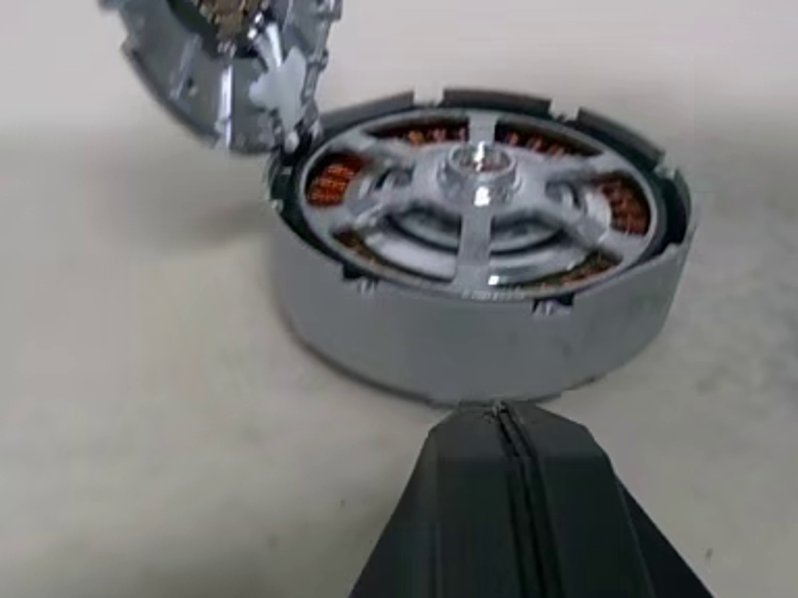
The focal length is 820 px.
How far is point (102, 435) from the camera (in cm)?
15.3
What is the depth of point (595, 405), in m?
0.166
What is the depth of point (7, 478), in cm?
14.4
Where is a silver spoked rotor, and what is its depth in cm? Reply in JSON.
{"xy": [466, 202], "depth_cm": 17.8}
